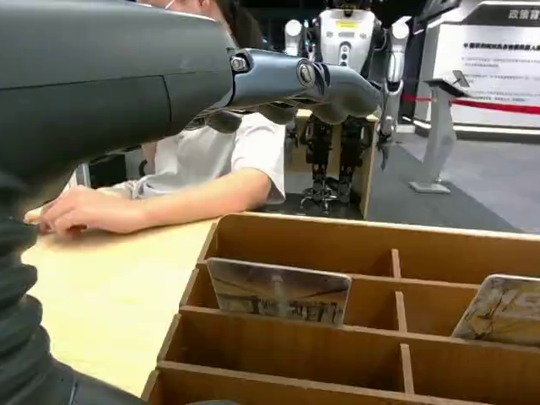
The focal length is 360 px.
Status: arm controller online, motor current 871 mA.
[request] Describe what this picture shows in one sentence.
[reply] A dark robot hand reaches over a table holding a wooden compartment tray with cards in it, while a person sits at the table and a humanoid robot stands in the background.
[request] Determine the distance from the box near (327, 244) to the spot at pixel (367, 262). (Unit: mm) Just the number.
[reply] 22
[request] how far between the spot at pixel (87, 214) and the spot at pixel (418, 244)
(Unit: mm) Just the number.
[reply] 440
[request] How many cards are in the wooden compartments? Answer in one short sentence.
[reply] There are two cards visible in the compartments.
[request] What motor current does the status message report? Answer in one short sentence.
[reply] The reported motor current is 871 mA.
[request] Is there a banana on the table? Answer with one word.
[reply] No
